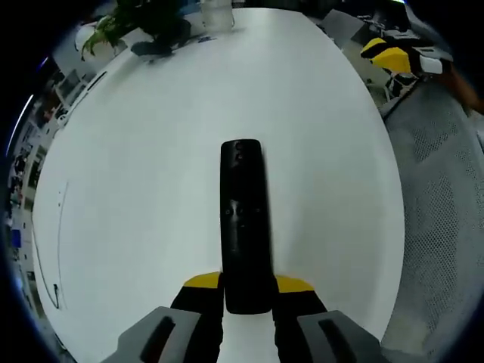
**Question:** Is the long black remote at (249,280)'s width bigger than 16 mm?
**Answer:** yep

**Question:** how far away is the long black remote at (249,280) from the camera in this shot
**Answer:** Around 10.3 cm.

